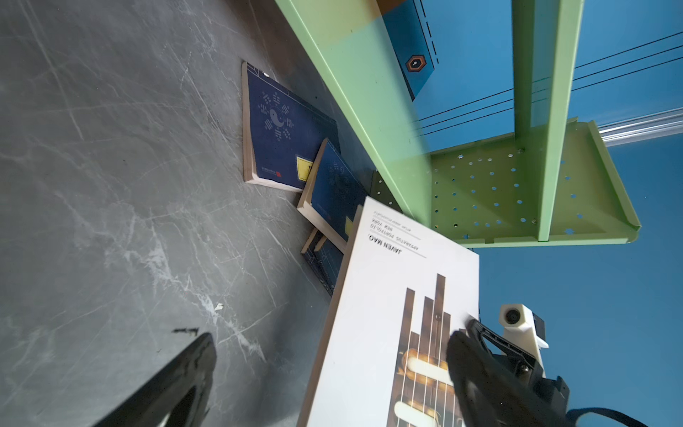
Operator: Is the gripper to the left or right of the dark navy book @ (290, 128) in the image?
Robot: right
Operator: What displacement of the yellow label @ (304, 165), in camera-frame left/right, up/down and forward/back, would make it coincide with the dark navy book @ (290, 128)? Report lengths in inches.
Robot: left: 0.7 inches; up: 1.7 inches; back: 0.5 inches
